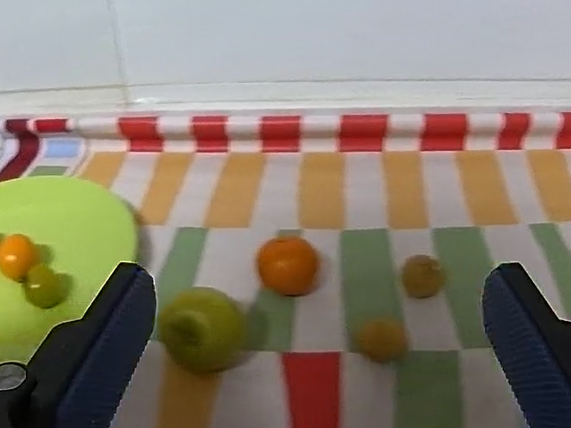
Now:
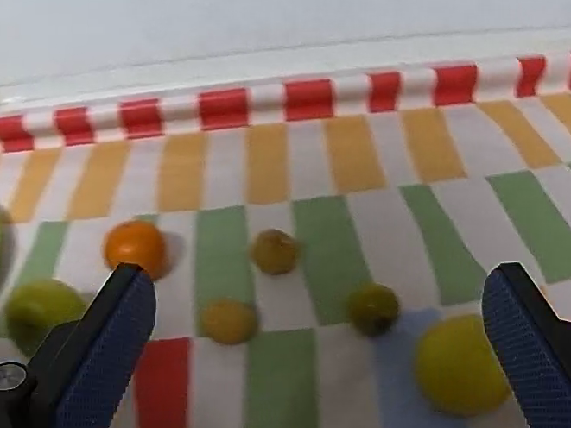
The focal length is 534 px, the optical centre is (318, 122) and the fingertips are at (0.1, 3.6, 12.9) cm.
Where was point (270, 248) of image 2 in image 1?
[421, 272]
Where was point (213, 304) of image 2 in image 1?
[368, 322]
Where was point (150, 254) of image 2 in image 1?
[305, 271]
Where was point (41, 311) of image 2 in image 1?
[204, 320]
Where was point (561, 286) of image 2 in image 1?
out of view
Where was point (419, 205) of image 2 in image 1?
[547, 243]
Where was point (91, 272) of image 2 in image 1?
[240, 282]
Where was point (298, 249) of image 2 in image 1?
[443, 276]
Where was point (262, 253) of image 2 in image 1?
[412, 277]
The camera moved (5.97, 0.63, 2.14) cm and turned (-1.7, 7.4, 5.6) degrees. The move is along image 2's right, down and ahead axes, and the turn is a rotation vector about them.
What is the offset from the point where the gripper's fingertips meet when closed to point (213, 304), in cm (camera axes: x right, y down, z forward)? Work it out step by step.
Same point in image 1: (368, 322)
Lens distortion: too large to triangulate
Depth ≈ 27.4 cm
Right of the camera ≈ -5.7 cm
Down from the camera ≈ 9.8 cm
From the fingertips = (right, down, depth) - fingertips = (-5.7, 9.8, 27.4) - (0.1, 3.6, 12.9) = (-5.8, 6.2, 14.5) cm
Would the fingertips close on that exact spot? no
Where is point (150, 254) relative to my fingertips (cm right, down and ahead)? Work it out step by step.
Same point in image 1: (305, 271)
Lens distortion: too large to triangulate
Depth ≈ 30.4 cm
Right of the camera ≈ -10.2 cm
Down from the camera ≈ 8.0 cm
From the fingertips = (right, down, depth) - fingertips = (-10.2, 8.0, 30.4) - (0.1, 3.6, 12.9) = (-10.3, 4.4, 17.5) cm
Would the fingertips close on that exact spot? no
